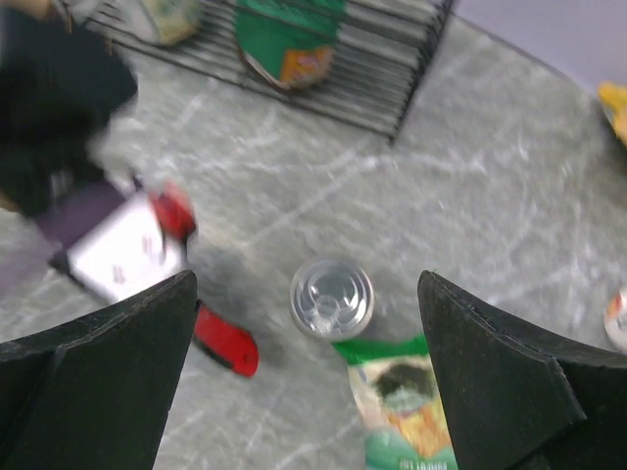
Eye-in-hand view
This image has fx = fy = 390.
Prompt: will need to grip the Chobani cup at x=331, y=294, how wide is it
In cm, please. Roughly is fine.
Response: 7 cm.

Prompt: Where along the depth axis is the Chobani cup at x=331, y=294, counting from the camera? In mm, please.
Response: 334 mm.

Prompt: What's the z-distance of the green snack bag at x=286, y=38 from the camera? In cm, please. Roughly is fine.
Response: 40 cm.

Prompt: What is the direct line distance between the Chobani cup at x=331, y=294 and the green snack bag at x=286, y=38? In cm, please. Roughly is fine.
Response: 27 cm.

